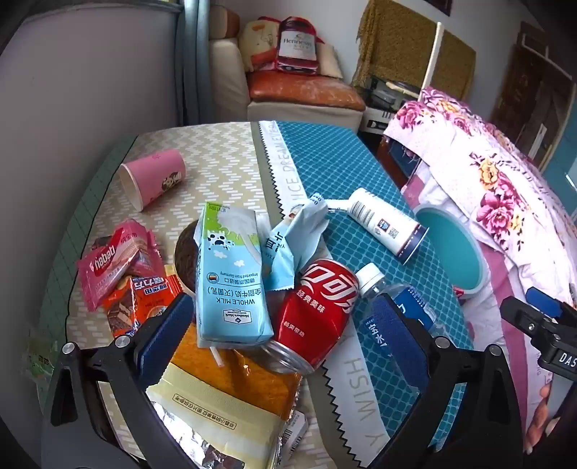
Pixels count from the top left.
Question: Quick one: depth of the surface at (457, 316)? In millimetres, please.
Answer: 216 millimetres.

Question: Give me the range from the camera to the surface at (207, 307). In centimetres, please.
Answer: 13.2 centimetres.

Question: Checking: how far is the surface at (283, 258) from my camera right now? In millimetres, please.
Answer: 181 millimetres.

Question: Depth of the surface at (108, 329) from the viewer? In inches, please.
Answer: 6.7 inches.

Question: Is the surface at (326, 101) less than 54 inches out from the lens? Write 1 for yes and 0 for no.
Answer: 1

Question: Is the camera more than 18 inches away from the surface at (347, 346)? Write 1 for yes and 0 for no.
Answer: 0

